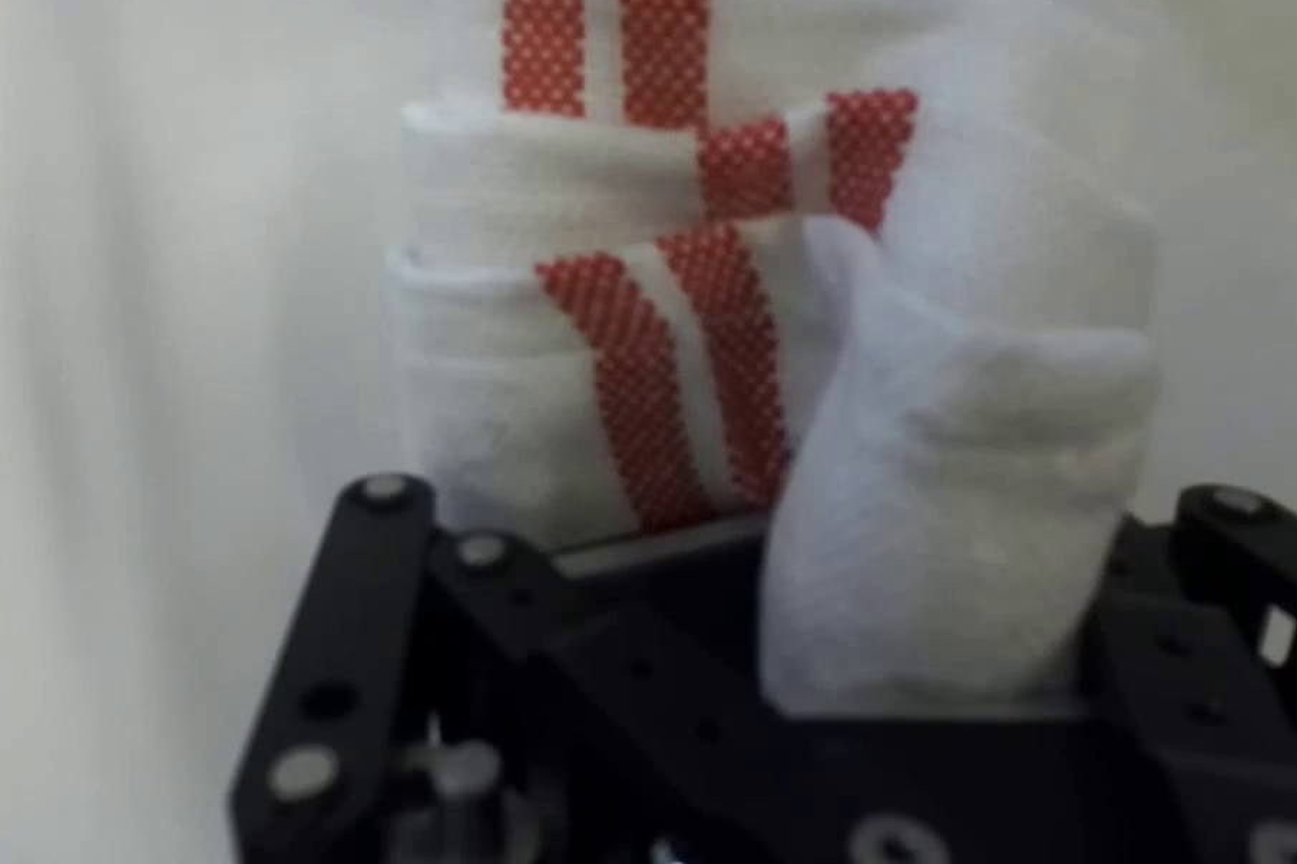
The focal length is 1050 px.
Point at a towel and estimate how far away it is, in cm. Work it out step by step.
Pixel: (776, 257)
Edge pixels: (397, 327), (1152, 348)
Apparent size = √((1152 − 397)² + (348 − 327)²) = 755 px
Actual size ≈ 8.7 cm
Distance from the camera = focal length × actual size / apparent size = 1050 × 8.7 / 755 = 12.1 cm
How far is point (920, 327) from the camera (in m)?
0.108
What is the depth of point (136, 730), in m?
0.172
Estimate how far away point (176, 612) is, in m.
0.172
